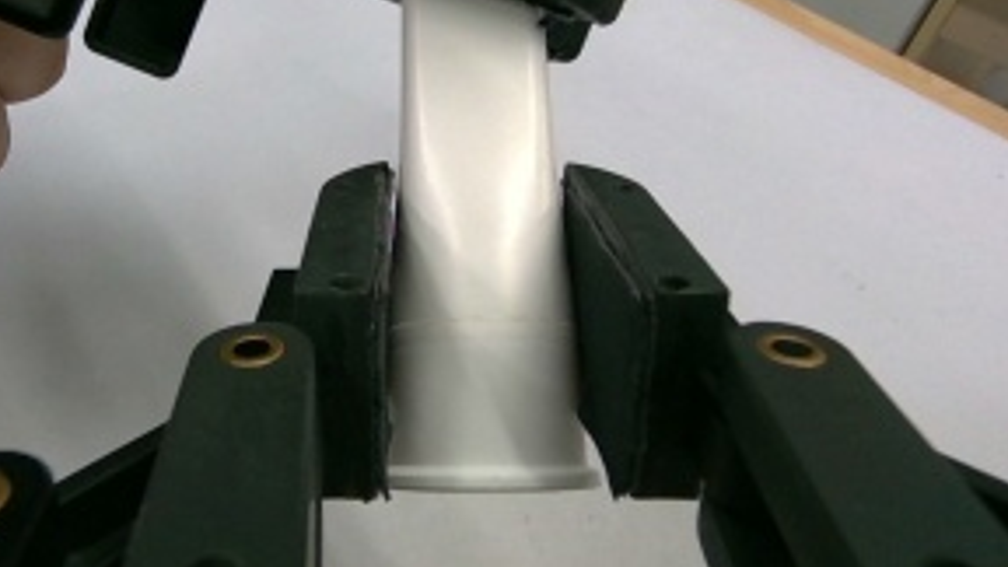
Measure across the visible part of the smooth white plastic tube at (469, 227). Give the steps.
Real span ≈ 1.9 cm
Edges: (400, 227), (561, 227)
Span in pixels = 561 - 400 = 161 px
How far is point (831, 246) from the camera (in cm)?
27.6
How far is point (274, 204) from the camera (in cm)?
24.9
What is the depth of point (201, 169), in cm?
25.7
